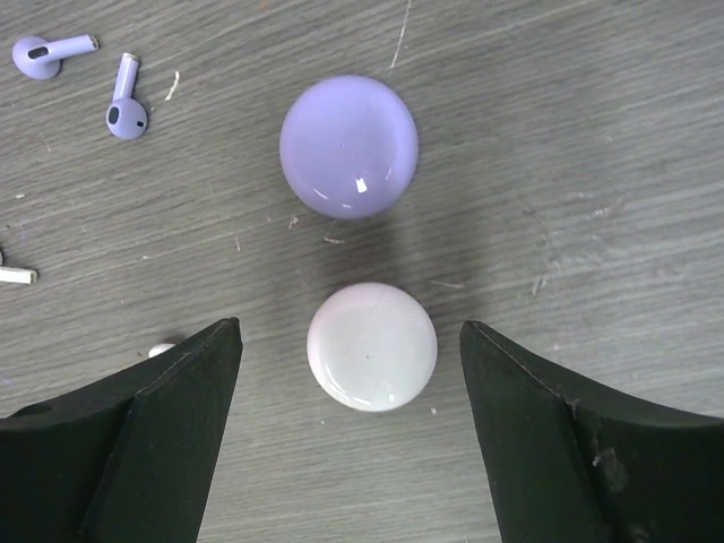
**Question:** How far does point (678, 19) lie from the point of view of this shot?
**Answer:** From where the picture was taken, point (678, 19) is about 14.6 cm away.

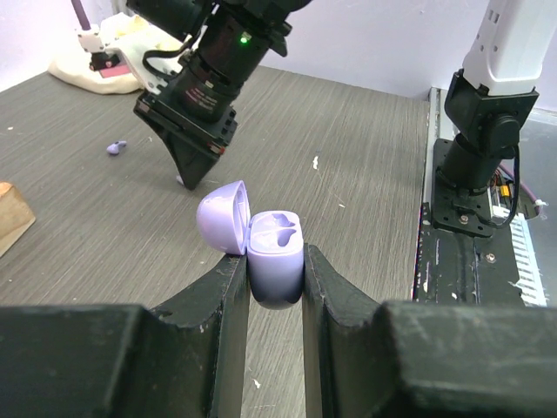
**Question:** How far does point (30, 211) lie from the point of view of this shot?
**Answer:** From where the picture was taken, point (30, 211) is about 36.9 cm away.

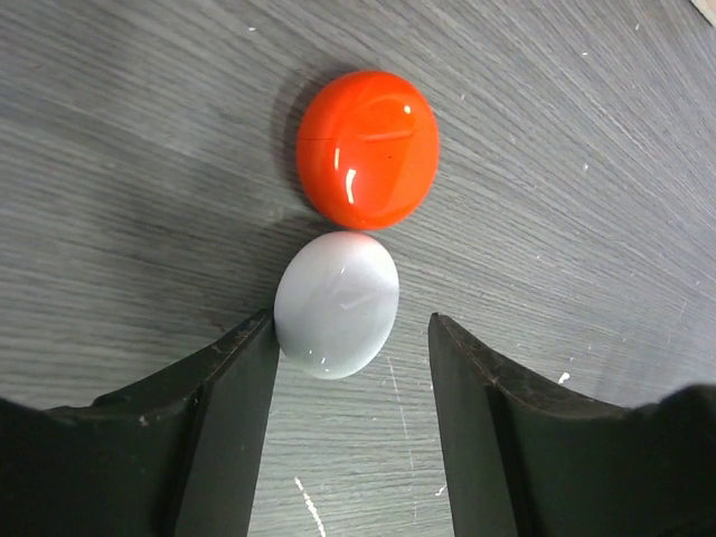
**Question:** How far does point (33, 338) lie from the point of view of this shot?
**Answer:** From where the picture was taken, point (33, 338) is about 11.5 cm away.

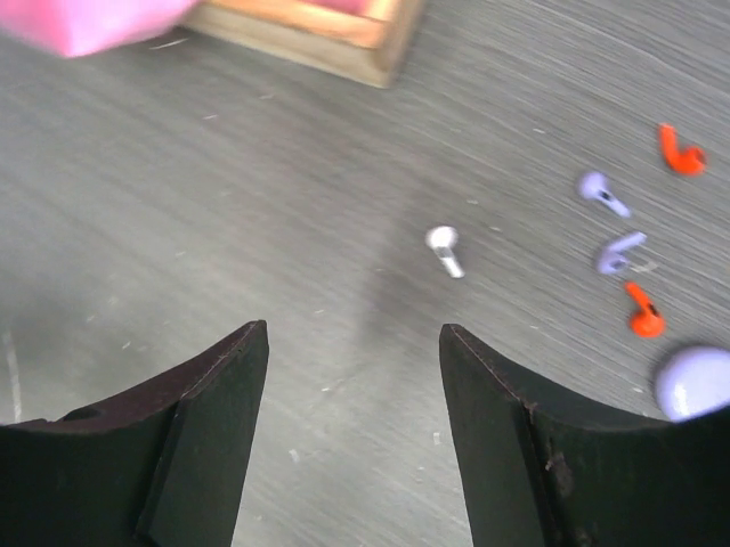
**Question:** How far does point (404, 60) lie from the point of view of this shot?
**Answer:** From where the picture was taken, point (404, 60) is about 28.2 cm away.

